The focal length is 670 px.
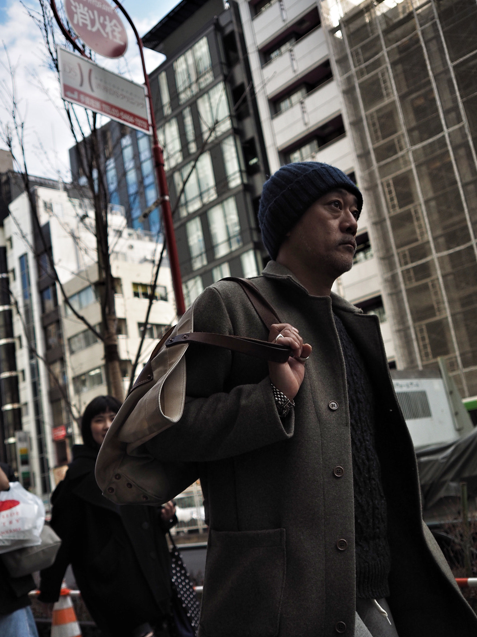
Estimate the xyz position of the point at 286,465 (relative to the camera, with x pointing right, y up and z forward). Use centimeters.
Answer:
(11, -35, 157)

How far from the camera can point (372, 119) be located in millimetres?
24995

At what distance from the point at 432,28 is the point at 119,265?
28.1 meters

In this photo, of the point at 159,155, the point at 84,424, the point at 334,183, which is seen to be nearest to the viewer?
the point at 334,183

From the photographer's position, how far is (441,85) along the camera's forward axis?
22.0 m

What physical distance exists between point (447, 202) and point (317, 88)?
31.9 ft

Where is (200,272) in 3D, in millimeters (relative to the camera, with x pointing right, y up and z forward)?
(-1982, 2399, 34677)

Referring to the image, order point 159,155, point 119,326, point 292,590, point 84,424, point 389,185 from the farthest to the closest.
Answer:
point 119,326
point 389,185
point 159,155
point 84,424
point 292,590

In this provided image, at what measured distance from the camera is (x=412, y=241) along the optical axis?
76.6ft

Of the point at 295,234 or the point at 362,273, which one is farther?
the point at 362,273

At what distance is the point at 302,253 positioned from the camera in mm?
1952

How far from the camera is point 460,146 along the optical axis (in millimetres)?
21424

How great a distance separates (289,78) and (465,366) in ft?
52.6

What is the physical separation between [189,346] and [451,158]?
21.7 metres

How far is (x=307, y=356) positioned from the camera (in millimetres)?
1615

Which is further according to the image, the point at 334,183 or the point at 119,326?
the point at 119,326

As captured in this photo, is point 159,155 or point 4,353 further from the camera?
point 4,353

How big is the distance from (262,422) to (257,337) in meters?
0.28

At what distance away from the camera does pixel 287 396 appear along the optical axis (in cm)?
156

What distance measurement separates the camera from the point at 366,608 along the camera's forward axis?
66.0 inches

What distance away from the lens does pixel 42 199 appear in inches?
1614

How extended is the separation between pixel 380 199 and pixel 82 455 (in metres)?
21.9

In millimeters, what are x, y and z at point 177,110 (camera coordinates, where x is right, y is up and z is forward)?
(-3316, 11274, 36234)
